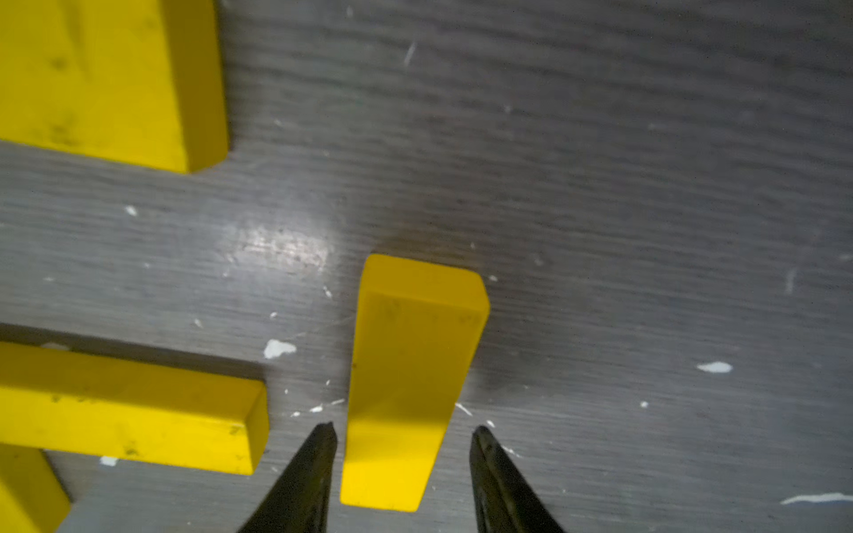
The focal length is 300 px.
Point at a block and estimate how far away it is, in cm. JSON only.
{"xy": [422, 317], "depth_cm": 6.6}
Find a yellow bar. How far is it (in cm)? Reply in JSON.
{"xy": [111, 71], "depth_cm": 4.8}
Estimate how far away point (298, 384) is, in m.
0.100
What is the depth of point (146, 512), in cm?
14.8
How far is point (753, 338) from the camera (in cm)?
8.5
